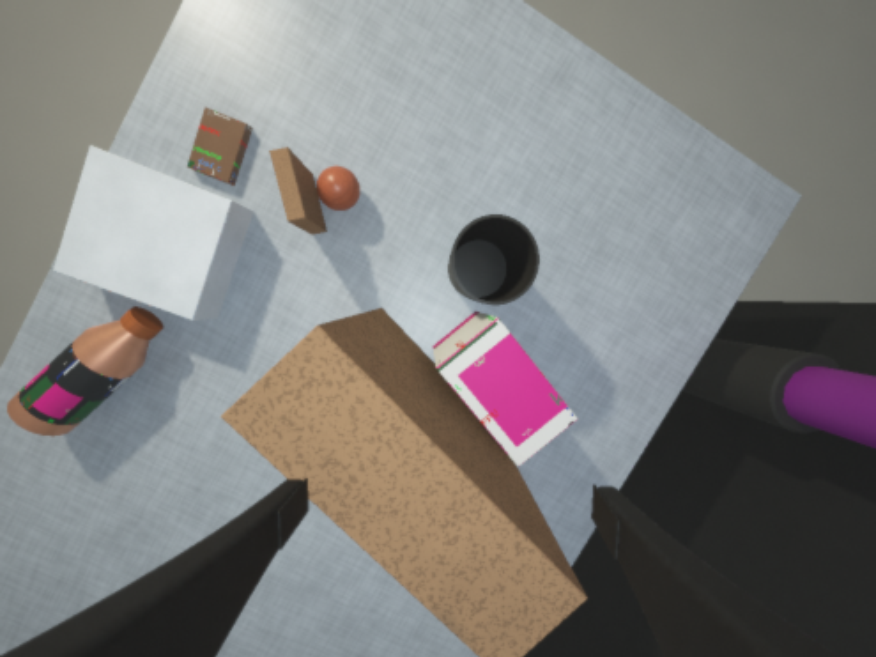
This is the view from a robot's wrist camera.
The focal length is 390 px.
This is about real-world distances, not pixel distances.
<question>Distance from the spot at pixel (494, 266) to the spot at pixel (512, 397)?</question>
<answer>16.4 cm</answer>
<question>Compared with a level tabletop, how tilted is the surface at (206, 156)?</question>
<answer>0°</answer>
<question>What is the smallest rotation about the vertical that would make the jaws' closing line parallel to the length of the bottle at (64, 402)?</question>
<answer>42°</answer>
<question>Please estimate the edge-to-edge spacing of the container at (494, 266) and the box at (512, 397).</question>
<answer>0.8 cm</answer>
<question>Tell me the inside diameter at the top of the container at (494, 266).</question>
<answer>6.5 cm</answer>
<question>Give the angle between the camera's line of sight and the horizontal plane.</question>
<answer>85°</answer>
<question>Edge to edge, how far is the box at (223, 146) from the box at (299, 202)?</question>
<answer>5.3 cm</answer>
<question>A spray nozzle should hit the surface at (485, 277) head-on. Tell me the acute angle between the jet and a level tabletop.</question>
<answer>90°</answer>
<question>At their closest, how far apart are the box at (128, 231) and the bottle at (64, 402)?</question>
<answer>1.0 cm</answer>
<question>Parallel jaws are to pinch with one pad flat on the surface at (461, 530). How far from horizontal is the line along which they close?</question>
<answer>90°</answer>
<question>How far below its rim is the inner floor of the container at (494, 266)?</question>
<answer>9.9 cm</answer>
